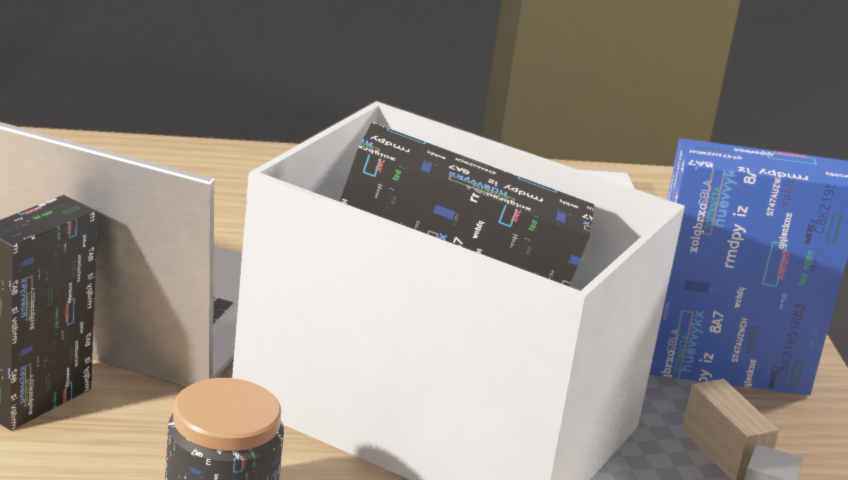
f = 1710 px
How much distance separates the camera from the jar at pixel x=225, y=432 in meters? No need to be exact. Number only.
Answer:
1.3
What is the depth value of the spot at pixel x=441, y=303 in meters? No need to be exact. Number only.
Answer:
1.3
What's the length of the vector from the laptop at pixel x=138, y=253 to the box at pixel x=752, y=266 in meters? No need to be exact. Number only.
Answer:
0.5
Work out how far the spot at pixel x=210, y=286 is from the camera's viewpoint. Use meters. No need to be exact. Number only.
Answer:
1.4
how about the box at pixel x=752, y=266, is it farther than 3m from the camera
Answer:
No
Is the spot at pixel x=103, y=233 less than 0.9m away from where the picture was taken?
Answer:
No
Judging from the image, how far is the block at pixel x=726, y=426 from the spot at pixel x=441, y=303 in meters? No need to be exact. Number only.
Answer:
0.3
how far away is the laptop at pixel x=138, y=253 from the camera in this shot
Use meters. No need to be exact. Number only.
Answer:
1.4
